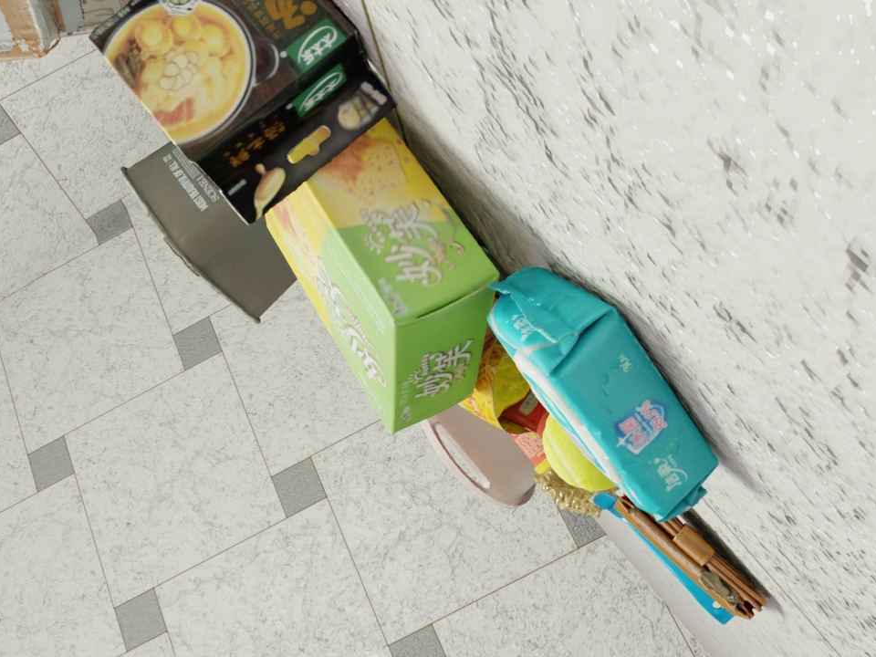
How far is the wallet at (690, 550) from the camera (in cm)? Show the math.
Edge pixels: (621, 496), (753, 616)
Real size ~ 14.4 cm
Apparent size = sqrt((753 - 621)**2 + (616 - 496)**2) = 178 px
Focal length ~ 840 px
Distance from the camera = focal length * real size / apparent size = 840 * 14.4 / 178 = 68.0 cm
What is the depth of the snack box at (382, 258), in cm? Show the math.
Edge pixels: (328, 164), (470, 396)
Real size ~ 17.9 cm
Apparent size = sqrt((470 - 328)**2 + (396 - 164)**2) = 272 px
Distance from the camera = focal length * real size / apparent size = 840 * 17.9 / 272 = 55.3 cm
